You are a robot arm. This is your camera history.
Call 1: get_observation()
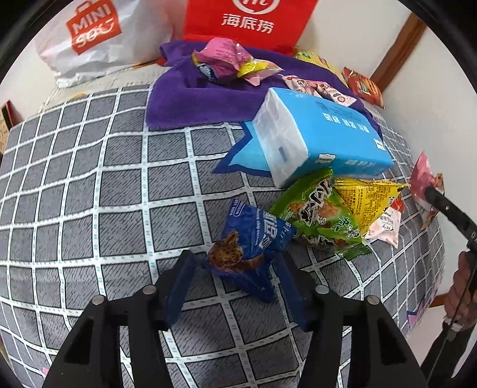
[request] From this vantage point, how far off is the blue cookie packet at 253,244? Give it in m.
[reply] 0.114
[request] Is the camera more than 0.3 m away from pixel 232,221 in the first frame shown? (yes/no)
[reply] No
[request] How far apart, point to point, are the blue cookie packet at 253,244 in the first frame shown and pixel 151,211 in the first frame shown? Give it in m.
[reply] 0.078
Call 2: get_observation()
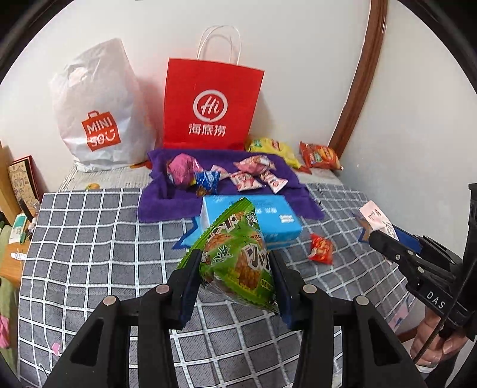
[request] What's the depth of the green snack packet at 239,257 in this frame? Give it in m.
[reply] 0.098
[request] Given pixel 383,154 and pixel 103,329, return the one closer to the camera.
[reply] pixel 103,329
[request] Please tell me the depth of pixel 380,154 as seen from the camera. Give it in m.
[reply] 0.513
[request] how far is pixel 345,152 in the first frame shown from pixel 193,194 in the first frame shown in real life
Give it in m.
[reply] 0.128
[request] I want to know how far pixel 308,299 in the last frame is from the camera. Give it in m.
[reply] 0.069
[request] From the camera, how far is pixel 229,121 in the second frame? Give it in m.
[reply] 0.435
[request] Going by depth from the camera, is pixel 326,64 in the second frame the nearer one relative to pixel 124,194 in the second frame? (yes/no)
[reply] No
